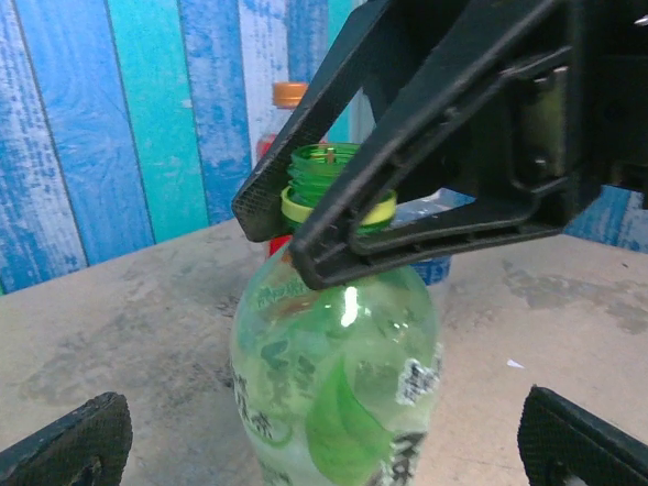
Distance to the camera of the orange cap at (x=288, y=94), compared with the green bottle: farther.
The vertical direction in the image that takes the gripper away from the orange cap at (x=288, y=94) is down.
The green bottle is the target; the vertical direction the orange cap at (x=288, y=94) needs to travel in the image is down.
